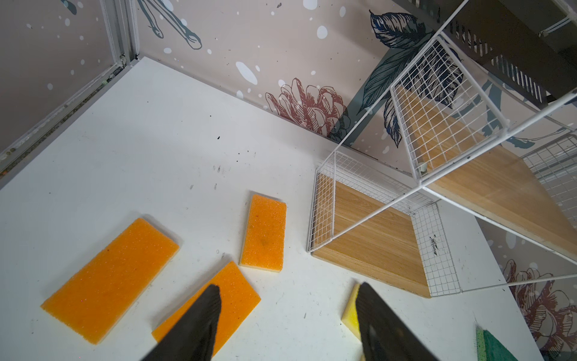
**Question:** To avoid a collision with the yellow foam sponge at pixel (x=349, y=319), should the gripper sidestep left or right?
**Answer:** Left.

**Question:** In the picture, is the yellow foam sponge at pixel (x=349, y=319) further left or further right than the orange foam sponge at pixel (x=93, y=300)?
**Answer:** Right.

**Question:** The yellow foam sponge at pixel (x=349, y=319) is staying where it is; to get the orange foam sponge at pixel (x=93, y=300) there, must it go farther from the camera or closer to it?
**Answer:** Farther.

